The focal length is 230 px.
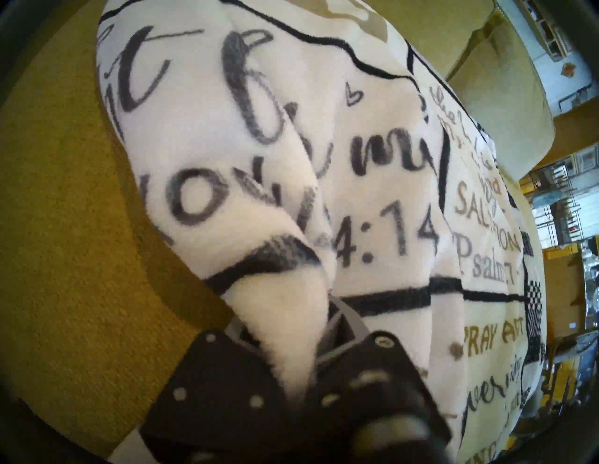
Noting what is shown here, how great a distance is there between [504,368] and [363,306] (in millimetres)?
226

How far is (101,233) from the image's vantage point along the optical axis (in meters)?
0.093

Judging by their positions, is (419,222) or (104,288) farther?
(419,222)

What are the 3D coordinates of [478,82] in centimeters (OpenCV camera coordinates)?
(40.9, -34.2, 42.0)

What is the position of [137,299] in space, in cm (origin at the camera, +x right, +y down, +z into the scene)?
(-7.3, 3.0, 9.4)

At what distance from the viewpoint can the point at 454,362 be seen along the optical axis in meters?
0.124

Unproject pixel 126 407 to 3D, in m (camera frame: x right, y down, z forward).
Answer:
(-0.075, 0.076, 0.077)

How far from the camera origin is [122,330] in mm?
87

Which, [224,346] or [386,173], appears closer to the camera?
[224,346]

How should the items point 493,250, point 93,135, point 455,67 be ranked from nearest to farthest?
point 93,135, point 493,250, point 455,67

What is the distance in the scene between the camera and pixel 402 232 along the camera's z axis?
4.86 inches

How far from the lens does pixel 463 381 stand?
121 mm

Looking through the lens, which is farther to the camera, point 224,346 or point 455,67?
point 455,67

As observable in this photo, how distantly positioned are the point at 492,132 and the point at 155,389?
775 millimetres

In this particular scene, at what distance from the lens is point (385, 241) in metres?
0.122

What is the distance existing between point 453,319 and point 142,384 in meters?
0.174

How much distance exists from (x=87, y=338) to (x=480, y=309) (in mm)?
283

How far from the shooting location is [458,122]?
11.16 inches

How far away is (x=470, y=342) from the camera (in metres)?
0.171

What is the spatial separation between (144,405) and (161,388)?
0.011 metres

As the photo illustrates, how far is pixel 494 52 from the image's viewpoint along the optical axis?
363 mm

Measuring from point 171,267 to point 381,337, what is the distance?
97 millimetres

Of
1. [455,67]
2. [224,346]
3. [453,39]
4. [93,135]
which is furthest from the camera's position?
[455,67]
